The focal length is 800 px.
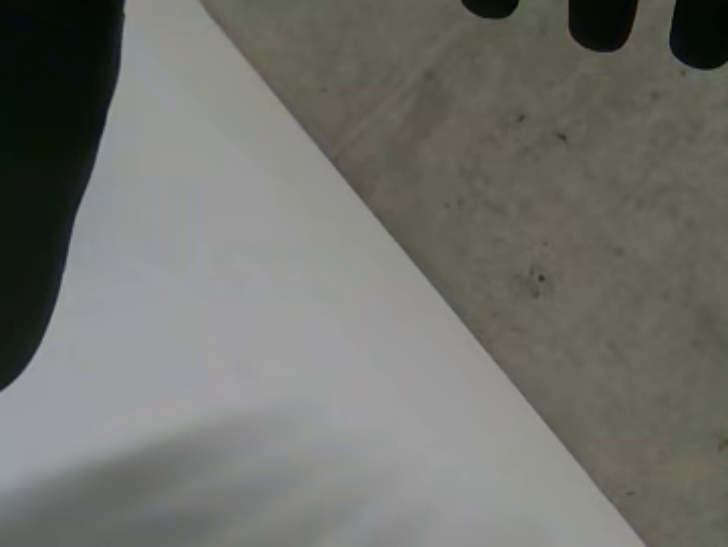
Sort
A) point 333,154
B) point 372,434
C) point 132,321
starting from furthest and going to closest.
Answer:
point 333,154 → point 372,434 → point 132,321

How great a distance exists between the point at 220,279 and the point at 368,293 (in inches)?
6.54

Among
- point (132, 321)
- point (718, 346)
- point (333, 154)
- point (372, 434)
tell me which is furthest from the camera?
point (333, 154)

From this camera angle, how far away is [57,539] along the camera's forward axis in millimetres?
233

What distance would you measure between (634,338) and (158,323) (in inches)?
16.53

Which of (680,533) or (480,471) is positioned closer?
(480,471)

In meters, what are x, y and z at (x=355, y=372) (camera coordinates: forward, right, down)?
(0.455, -0.004, 0.057)

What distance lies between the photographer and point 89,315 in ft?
1.05

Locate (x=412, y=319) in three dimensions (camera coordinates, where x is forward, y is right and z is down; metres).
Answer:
(0.596, 0.037, 0.035)

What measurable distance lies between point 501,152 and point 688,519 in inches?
13.53

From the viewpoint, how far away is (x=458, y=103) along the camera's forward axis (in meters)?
0.69

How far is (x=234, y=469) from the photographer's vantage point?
0.31 metres

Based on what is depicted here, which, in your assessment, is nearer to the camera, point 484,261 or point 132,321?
point 132,321

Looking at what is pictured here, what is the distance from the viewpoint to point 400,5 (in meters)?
0.71

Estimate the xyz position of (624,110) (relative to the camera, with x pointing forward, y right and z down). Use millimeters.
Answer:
(632, 210, -132)

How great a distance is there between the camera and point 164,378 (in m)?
0.32

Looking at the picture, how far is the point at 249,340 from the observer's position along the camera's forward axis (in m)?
0.39

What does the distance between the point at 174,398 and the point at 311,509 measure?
7.2cm

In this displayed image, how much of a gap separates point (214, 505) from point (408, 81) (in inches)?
19.64

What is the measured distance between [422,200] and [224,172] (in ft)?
0.74

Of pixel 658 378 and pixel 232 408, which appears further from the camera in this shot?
pixel 658 378

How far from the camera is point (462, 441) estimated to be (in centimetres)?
49.8

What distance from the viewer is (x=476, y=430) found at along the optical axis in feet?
1.73
